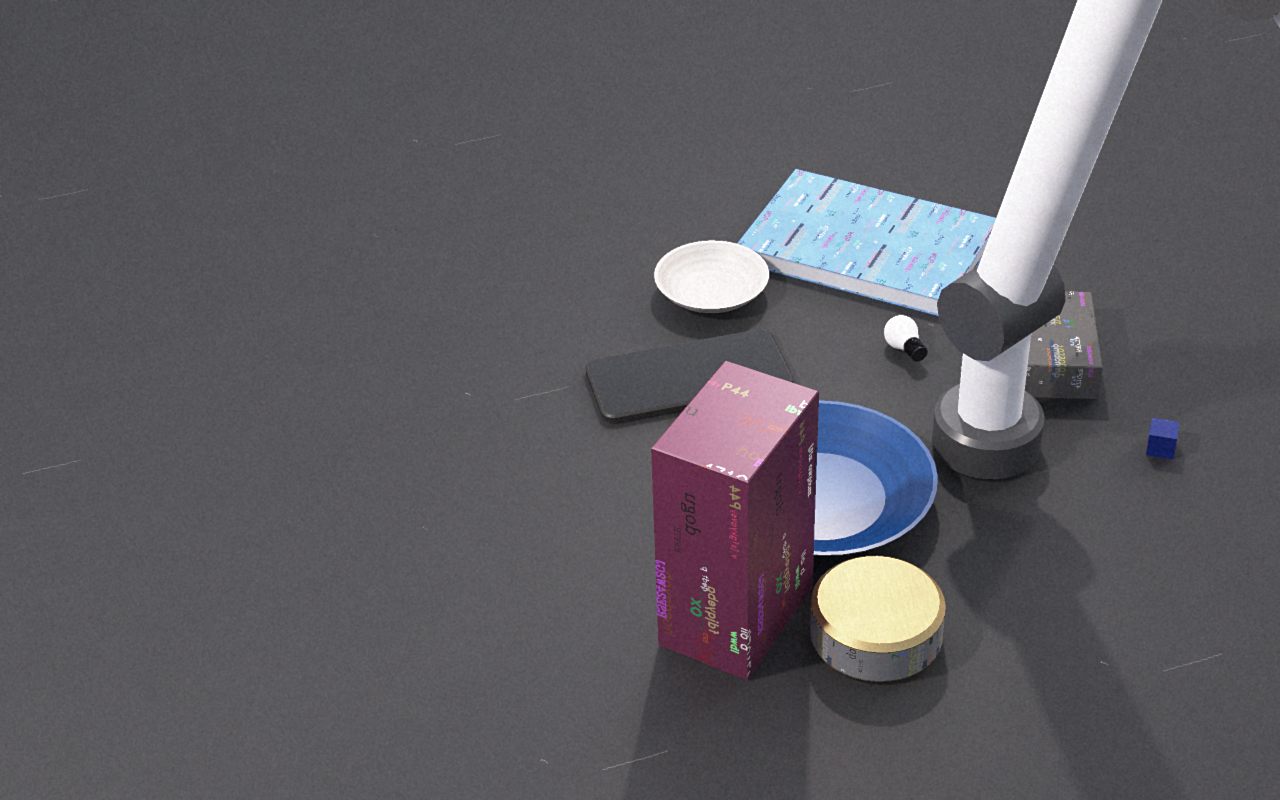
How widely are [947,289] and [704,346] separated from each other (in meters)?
0.243

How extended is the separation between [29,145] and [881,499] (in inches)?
34.09

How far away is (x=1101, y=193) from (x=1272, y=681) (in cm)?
54.4

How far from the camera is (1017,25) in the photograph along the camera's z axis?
74.11 inches

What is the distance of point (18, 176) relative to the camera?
5.697 ft

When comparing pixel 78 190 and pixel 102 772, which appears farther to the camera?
pixel 78 190

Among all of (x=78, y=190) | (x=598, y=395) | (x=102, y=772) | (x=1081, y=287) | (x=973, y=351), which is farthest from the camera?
(x=78, y=190)

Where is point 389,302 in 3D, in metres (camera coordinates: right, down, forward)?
(-0.199, -0.077, 1.579)

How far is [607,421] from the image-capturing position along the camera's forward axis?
1.456m

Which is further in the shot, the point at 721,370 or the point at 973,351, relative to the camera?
the point at 973,351

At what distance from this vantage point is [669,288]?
1566 millimetres

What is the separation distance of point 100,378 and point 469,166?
38.4 centimetres

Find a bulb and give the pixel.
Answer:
[905,337]

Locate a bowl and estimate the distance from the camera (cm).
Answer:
(711, 276), 158.5 cm

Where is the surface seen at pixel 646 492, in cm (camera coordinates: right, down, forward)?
(0.5, 6.5, 139.9)

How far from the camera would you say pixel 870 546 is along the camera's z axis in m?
1.316

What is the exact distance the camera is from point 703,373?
1485 millimetres

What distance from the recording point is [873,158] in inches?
67.54

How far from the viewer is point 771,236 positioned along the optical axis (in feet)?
5.262
